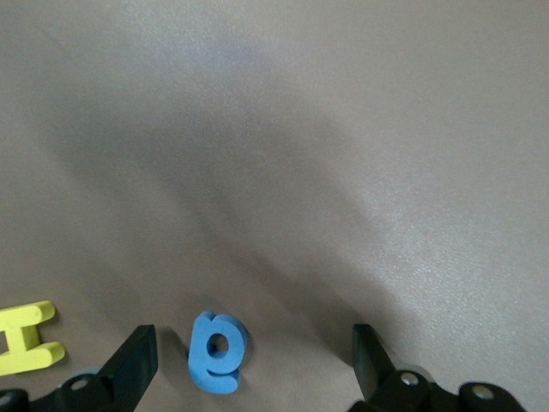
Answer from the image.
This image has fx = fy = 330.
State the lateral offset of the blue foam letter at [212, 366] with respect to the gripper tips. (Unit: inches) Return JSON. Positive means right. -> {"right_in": -0.7}
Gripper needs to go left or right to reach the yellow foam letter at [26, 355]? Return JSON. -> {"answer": "left"}
